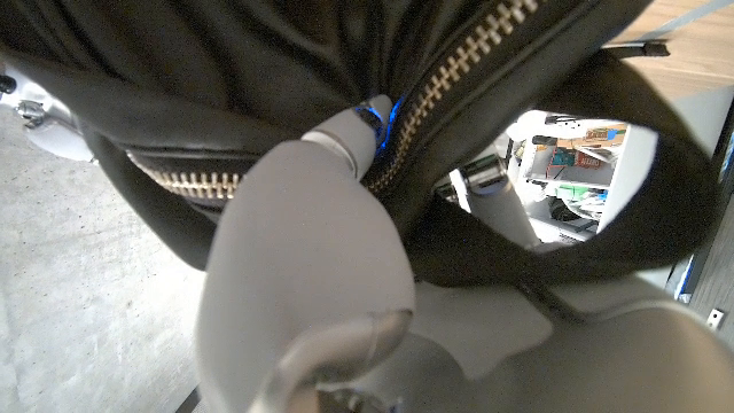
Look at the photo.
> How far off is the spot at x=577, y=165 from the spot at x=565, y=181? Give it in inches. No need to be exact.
10in or so.
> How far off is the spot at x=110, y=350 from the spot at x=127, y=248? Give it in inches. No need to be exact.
15in or so.
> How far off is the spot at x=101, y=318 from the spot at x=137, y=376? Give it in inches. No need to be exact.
14in or so.
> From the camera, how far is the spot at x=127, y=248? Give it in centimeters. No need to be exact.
It's about 102cm away.
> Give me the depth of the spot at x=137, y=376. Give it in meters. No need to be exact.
Looks like 1.14m.
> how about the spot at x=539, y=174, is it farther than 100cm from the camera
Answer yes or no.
Yes
